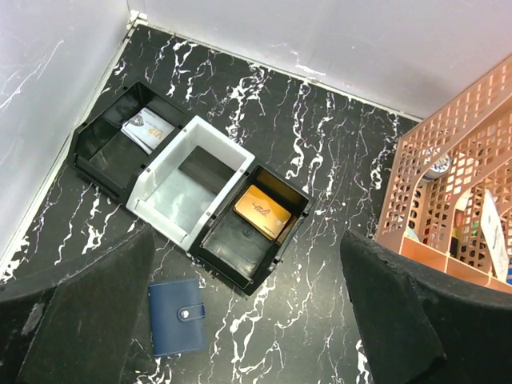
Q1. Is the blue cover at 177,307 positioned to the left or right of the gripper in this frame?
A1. left

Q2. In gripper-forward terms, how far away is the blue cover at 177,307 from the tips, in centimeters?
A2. around 9.0 cm

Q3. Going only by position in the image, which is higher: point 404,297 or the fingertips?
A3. the fingertips

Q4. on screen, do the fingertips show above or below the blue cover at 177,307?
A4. above

